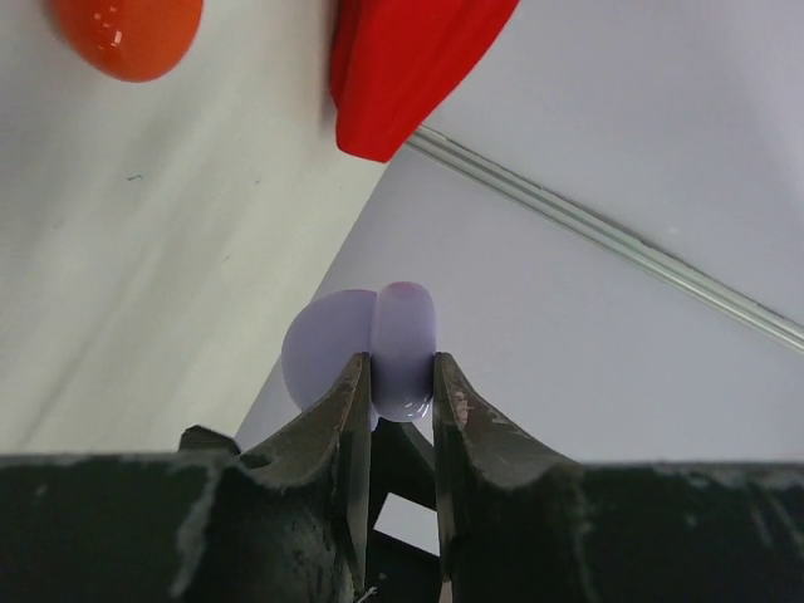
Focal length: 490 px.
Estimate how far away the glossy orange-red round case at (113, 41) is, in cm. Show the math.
Physical size ≈ 3.9 cm
Edge pixels: (65, 41), (192, 41)
Apparent size = 192 − 65 = 127 px
Distance from the camera = focal length × physical size / apparent size = 490 × 3.9 / 127 = 15.0 cm
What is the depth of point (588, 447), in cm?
77.2
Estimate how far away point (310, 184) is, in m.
0.434
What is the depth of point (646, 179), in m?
0.673
